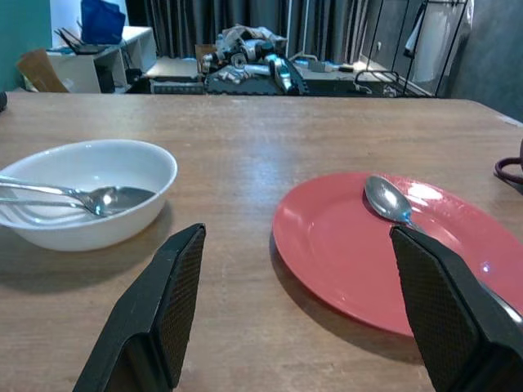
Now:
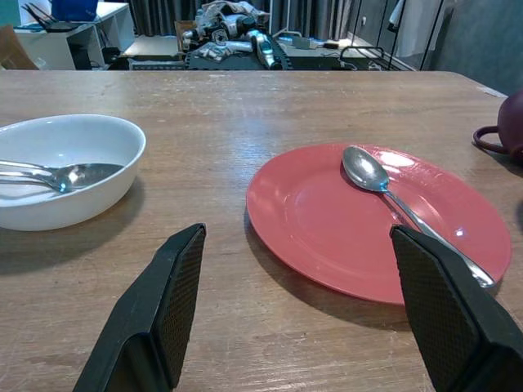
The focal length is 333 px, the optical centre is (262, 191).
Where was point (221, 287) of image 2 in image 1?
[249, 313]
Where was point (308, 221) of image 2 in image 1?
[332, 250]
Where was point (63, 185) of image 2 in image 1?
[98, 208]
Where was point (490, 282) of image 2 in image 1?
[519, 320]
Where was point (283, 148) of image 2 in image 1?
[306, 175]
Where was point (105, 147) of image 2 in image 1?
[137, 171]
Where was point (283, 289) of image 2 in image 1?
[309, 318]
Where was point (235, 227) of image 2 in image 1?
[261, 253]
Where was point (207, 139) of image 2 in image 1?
[231, 164]
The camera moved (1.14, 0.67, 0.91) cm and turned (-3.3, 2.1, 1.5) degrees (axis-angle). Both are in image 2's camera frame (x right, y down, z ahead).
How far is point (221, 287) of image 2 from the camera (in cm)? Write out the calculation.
In image 1: (249, 313)
Lens distortion: small
With the camera's turn undone = (249, 313) rotated by (3.3, -2.1, -1.5) degrees = (240, 292)
Parallax in x = 240 − 221 = 19 px
Pixels from centre = 240 − 262 = -22 px
Depth = (focal length × move right − pixels from centre × move ahead) ÷ parallax = (333 × 1.14 − (-22) × 0.91) ÷ 19 = (379.62 − (-20.02)) ÷ 19 = 399.64 ÷ 19 = 21.0 cm
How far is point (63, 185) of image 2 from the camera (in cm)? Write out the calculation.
In image 1: (98, 208)
Lens distortion: small
With the camera's turn undone = (98, 208) rotated by (3.3, -2.1, -1.5) degrees = (83, 193)
Parallax in x = 83 − 63 = 20 px
Pixels from centre = 83 − 262 = -179 px
Depth = (focal length × move right − pixels from centre × move ahead) ÷ parallax = (333 × 1.14 − (-179) × 0.91) ÷ 20 = (379.62 − (-162.89)) ÷ 20 = 542.51 ÷ 20 = 27.1 cm
